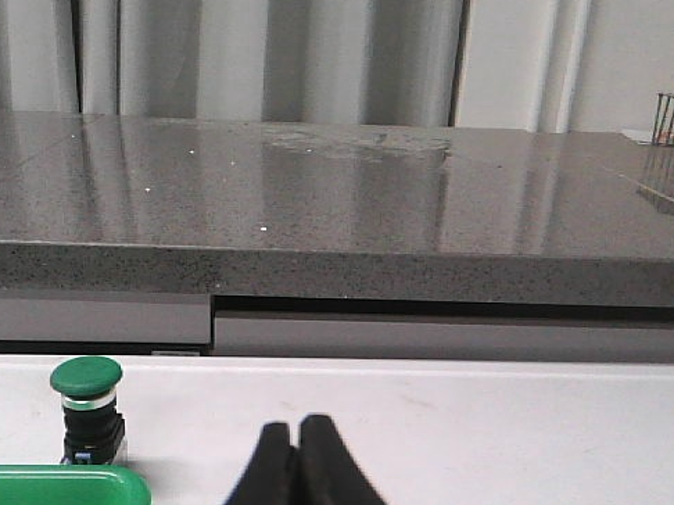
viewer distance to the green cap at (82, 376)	38 cm.
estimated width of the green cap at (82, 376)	4 cm.
